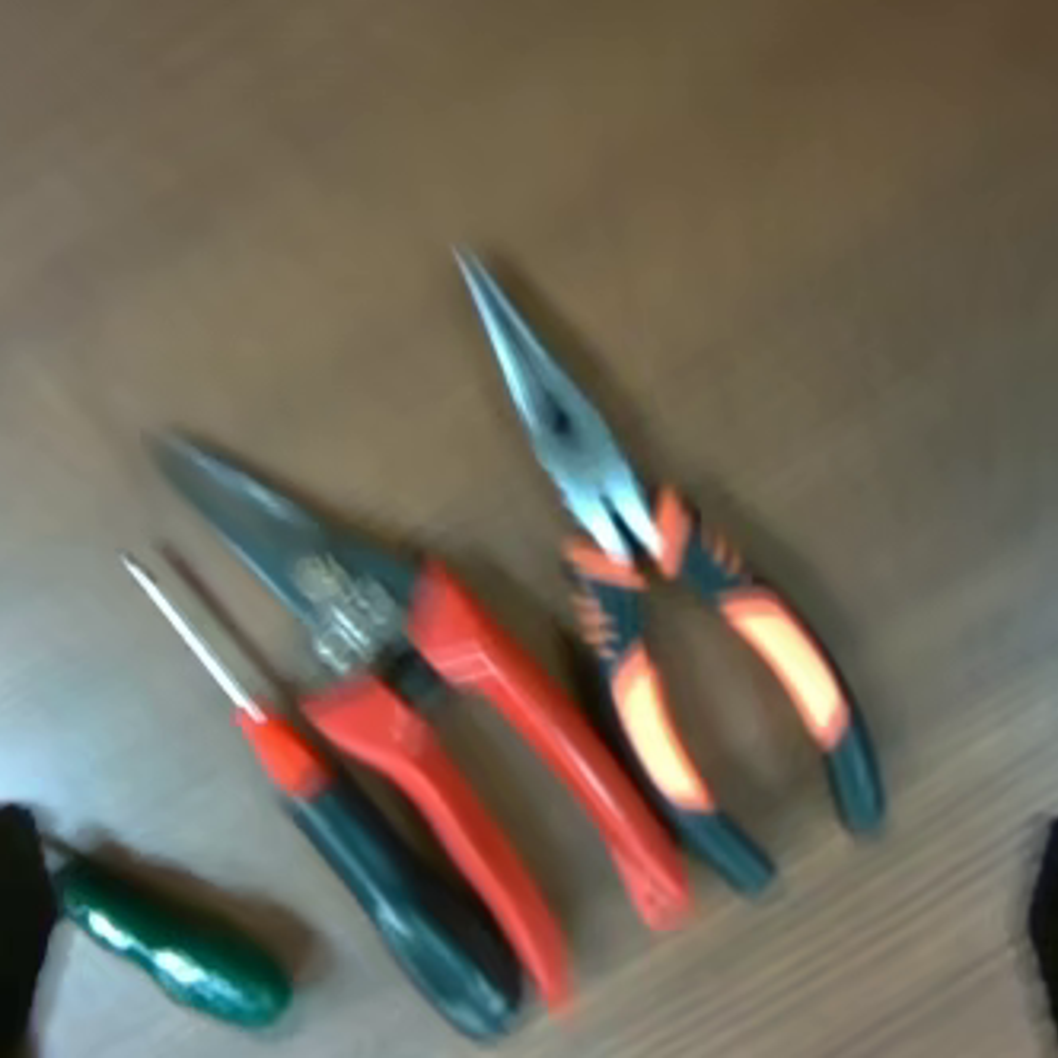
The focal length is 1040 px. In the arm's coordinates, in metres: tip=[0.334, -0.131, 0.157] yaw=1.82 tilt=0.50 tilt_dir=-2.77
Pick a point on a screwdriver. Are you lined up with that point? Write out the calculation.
Screwdriver: pixel (454, 951)
Where the gripper would land: (584, 665)
Offset right in the picture ~ -0.030 m
Offset up in the picture ~ -0.066 m
Picture right, in the arm's axes = (cos(yaw), sin(yaw)) = (cos(1.82), sin(1.82)) = (-0.247, 0.969)
Picture up, in the arm's axes = (-sin(yaw), cos(yaw)) = (-0.969, -0.247)
Move = offset right * picture right + offset up * picture up = -0.030 * (-0.247, 0.969) + (-0.066) * (-0.969, -0.247) = (0.071, -0.013) m
New position = tip + move = (0.334, -0.131) + (0.071, -0.013) = (0.405, -0.144) m
Length of the move = sqrt(0.071**2 + (-0.013)**2) = 0.072 m
Lined up (within 0.02 m)? 0.072 >= 0.02, so no
